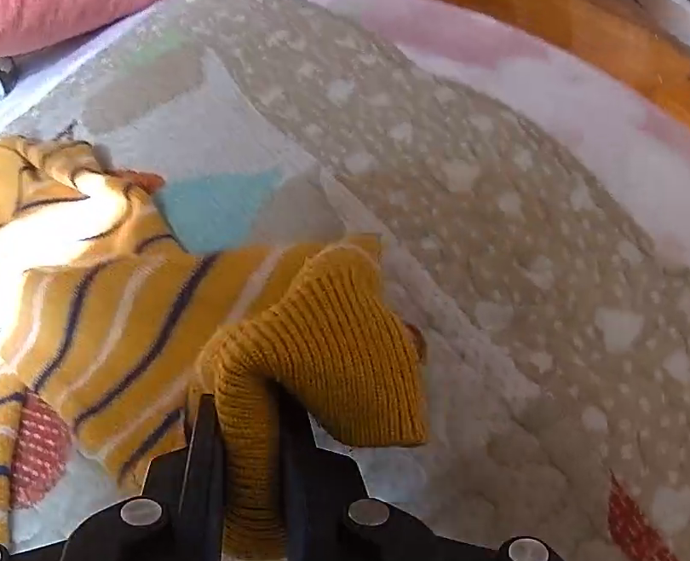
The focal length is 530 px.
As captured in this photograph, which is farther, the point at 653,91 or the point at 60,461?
the point at 653,91

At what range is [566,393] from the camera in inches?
6.11

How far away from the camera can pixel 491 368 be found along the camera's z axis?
0.169m

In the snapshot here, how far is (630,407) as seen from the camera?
5.71 inches

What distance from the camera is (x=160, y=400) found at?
7.49 inches

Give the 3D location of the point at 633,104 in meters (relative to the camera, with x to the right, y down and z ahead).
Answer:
(0.159, -0.091, 0.240)

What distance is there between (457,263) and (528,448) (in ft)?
0.251

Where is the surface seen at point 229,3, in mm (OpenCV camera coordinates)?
(-97, -256, 428)

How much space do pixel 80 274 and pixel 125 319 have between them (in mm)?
29

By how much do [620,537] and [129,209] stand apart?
0.826ft

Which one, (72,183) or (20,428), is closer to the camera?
(20,428)

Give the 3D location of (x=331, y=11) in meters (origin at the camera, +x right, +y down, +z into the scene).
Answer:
(-0.003, -0.195, 0.348)

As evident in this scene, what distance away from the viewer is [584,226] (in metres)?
0.192

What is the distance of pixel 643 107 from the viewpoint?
23.8cm

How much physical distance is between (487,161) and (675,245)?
0.090 m

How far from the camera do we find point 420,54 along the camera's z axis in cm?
29.0

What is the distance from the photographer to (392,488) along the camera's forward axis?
0.500ft

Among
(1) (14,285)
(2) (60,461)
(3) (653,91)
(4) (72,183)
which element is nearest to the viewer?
(2) (60,461)

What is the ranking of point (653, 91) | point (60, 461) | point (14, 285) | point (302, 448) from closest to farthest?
point (302, 448) < point (60, 461) < point (14, 285) < point (653, 91)

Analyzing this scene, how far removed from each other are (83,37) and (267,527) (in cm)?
70.2

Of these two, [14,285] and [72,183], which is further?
[72,183]

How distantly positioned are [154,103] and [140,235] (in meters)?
0.154

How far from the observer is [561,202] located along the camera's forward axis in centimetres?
20.1
